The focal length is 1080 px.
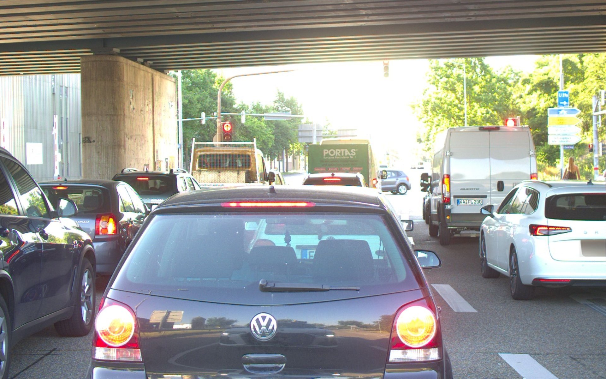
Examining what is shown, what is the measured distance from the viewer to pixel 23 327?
787 centimetres

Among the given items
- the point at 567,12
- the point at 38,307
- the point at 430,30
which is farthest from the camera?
the point at 430,30

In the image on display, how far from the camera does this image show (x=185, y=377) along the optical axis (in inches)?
172

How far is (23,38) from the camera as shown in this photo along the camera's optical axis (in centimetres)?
2861

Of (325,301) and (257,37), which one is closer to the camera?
(325,301)

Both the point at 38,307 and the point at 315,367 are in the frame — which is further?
the point at 38,307

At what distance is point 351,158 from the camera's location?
28658 millimetres

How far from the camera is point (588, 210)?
12473 millimetres

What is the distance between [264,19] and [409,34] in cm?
484

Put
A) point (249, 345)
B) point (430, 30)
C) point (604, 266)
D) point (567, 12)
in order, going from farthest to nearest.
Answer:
point (430, 30)
point (567, 12)
point (604, 266)
point (249, 345)

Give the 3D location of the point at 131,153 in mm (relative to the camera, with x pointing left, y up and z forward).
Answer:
(4779, 916, 30501)

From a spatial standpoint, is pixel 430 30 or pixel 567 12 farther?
pixel 430 30

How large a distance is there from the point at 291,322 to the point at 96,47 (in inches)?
1095

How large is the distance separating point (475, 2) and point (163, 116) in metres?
14.0

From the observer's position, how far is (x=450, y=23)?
28813 millimetres

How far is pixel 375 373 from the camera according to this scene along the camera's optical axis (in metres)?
4.37

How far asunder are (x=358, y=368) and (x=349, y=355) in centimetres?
10

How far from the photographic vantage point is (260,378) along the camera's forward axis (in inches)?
174

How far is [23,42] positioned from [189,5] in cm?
1008

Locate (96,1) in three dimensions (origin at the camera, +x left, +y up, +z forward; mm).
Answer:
(4194, 3755, 22167)

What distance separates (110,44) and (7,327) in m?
24.6

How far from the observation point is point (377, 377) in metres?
4.41

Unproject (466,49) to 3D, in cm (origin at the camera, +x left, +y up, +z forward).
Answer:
(-512, 421, 3357)
